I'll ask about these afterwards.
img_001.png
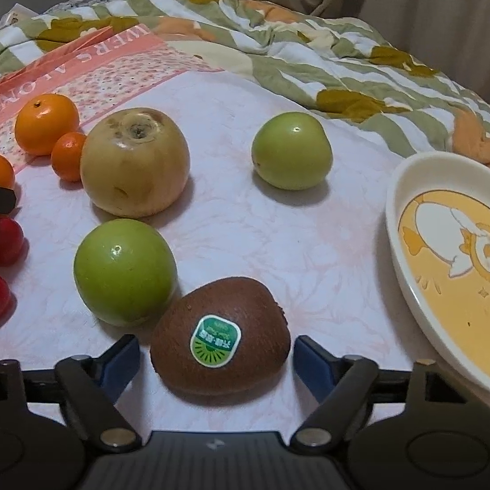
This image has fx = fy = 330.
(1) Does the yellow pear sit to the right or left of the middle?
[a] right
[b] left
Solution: b
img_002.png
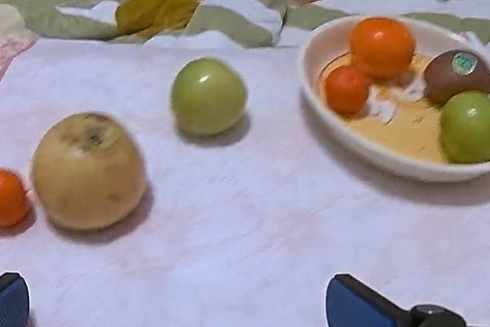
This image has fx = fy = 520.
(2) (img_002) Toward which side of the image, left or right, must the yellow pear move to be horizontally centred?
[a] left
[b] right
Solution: b
